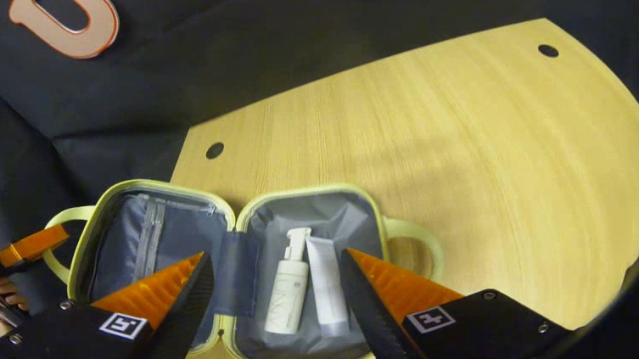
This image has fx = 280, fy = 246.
Camera distance of the white pump bottle at (288,288)? (Unit: cm) Answer: That's 33.7 centimetres.
Camera distance of the white tube at (327,288)? (Unit: cm) Answer: That's 33.5 centimetres.
Camera distance of the wooden table at (487,150)? (Unit: cm) Answer: That's 39.4 centimetres.
Camera distance of point (269,254)? (Unit: cm) Answer: That's 41.3 centimetres.
Camera distance of point (376,29)? (Unit: cm) Answer: That's 45.9 centimetres.
Camera distance of point (182,83)? (Unit: cm) Answer: That's 50.4 centimetres.
Which is at less depth: point (309,316) or point (468,98)? Answer: Point (309,316) is nearer.
Distance of point (182,83) relative to the wooden table at (487,150)? (Unit: cm) Answer: They're about 62.4 centimetres apart.
